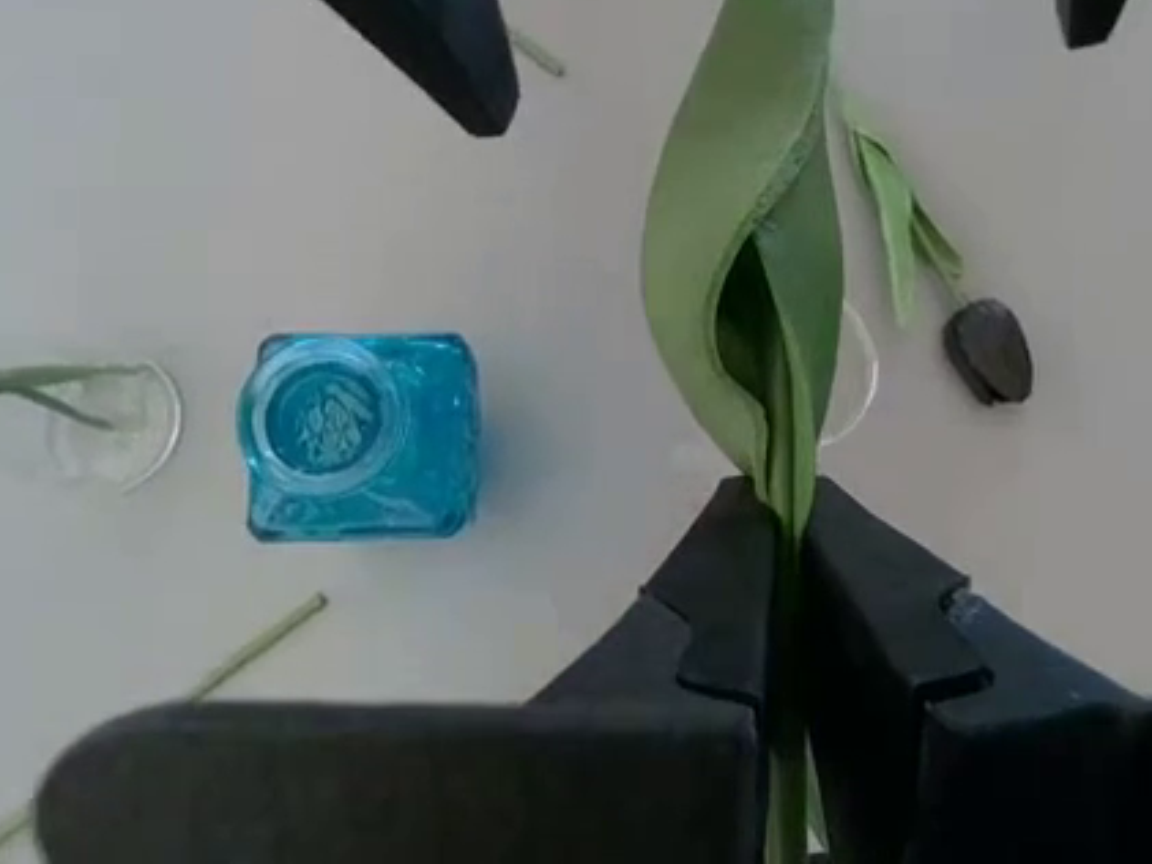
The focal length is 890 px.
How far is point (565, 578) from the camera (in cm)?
36.2
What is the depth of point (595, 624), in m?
0.36
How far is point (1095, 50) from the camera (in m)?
0.42
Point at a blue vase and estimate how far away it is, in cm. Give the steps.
Position in the image: (362, 436)
Edge pixels: (239, 437), (480, 437)
Size in the image = 480 − 239 = 241 px
Actual size ≈ 7.2 cm
Distance from the camera = focal length × actual size ÷ size in the image = 890 × 7.2 ÷ 241 = 26.6 cm
